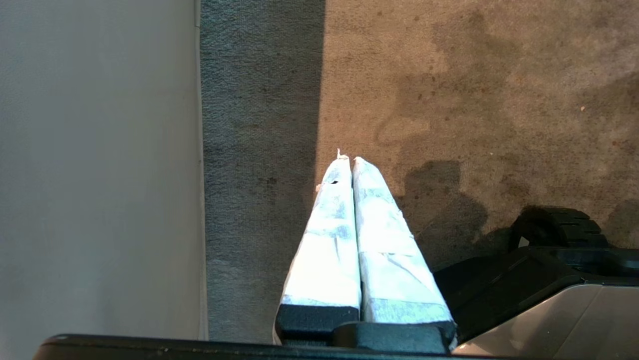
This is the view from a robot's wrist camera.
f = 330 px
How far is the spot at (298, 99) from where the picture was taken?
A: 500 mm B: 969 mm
A: 500 mm
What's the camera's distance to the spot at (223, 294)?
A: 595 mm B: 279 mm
A: 595 mm
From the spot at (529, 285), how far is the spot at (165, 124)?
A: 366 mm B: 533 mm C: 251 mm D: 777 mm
A: 366 mm
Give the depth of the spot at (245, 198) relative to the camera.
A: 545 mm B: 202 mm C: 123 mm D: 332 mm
A: 545 mm
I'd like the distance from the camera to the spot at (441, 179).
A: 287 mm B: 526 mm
B: 526 mm
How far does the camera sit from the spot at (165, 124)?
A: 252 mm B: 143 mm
A: 252 mm
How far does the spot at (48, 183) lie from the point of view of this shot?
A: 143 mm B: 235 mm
A: 143 mm
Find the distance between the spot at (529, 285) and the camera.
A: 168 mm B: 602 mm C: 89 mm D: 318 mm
D: 318 mm
